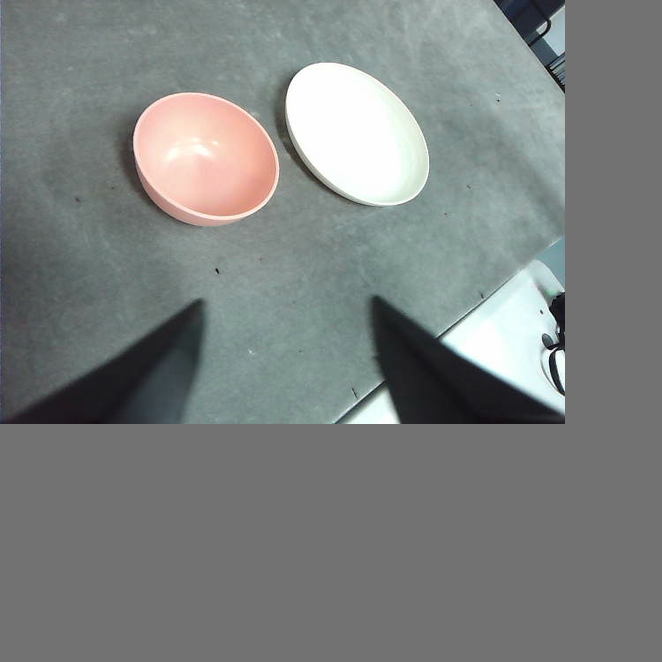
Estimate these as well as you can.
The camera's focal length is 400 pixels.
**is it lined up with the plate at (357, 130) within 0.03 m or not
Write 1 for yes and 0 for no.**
0

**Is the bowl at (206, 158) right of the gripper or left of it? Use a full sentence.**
With respect to the fingers, the bowl at (206, 158) is located on the left.

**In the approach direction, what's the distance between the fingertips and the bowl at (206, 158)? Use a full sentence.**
Measured along the approach axis, the fingertips are short of the bowl at (206, 158) by 0.268 m.

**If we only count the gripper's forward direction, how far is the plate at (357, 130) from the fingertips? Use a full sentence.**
The axial distance from the jaws to the plate at (357, 130) is 0.405 m.

